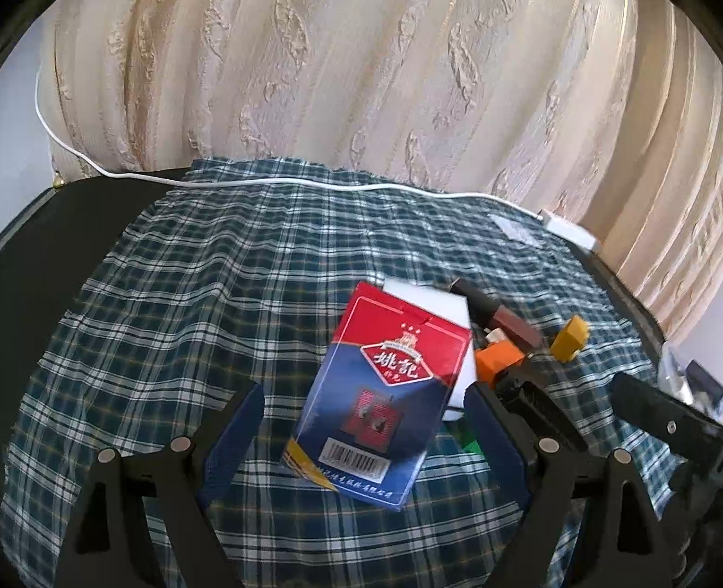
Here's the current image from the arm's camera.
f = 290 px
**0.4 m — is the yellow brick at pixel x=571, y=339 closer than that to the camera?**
yes

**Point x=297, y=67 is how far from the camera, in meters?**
Roughly 0.292 m from the viewpoint.

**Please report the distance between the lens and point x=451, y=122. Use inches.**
I'd say 14.6 in.

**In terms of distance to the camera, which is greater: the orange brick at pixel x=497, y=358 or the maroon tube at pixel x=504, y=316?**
The maroon tube, I'd say.

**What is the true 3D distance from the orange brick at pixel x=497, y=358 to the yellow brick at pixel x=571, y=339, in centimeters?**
Estimated: 10.4 cm.

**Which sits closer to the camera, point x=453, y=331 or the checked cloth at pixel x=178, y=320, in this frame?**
Point x=453, y=331 is closer.

